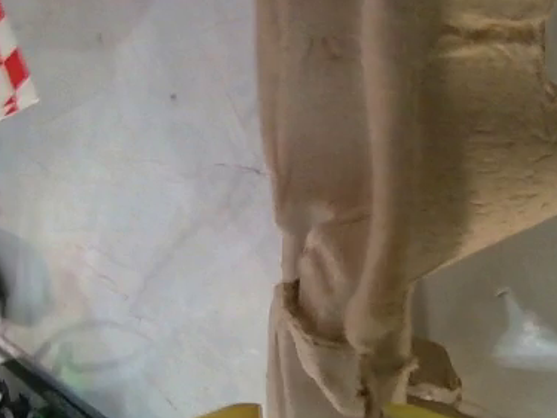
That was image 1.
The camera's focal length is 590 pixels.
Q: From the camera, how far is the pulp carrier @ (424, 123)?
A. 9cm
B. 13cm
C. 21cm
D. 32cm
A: A
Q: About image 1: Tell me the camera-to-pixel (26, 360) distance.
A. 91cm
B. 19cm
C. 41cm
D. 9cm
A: C
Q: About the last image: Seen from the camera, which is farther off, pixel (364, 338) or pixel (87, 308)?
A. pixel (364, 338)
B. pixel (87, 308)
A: B
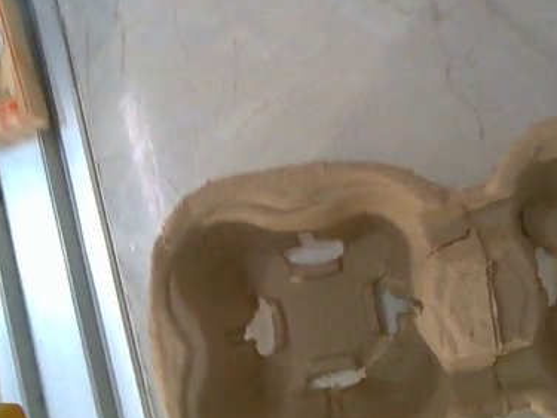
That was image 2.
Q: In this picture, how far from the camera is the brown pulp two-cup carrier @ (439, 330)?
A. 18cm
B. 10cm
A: A
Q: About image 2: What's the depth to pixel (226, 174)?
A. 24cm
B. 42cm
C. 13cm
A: A
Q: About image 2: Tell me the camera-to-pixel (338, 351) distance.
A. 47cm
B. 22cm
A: B
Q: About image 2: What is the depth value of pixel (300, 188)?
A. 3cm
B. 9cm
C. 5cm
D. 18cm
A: D
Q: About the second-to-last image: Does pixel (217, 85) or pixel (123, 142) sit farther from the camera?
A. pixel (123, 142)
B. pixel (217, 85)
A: A
